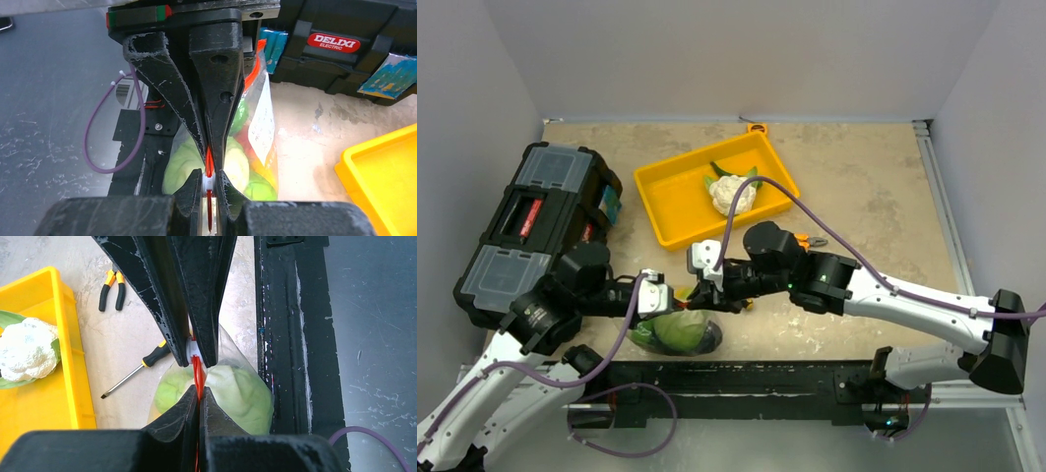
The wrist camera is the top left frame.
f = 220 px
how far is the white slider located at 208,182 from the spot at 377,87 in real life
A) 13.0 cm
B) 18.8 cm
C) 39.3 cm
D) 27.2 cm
C

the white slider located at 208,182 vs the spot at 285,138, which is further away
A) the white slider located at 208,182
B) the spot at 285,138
B

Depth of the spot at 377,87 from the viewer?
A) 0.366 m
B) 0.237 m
A

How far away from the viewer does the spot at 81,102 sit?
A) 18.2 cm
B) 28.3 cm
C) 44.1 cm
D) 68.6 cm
C

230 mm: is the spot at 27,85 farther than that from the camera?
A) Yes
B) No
A

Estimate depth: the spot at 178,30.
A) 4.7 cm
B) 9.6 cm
B

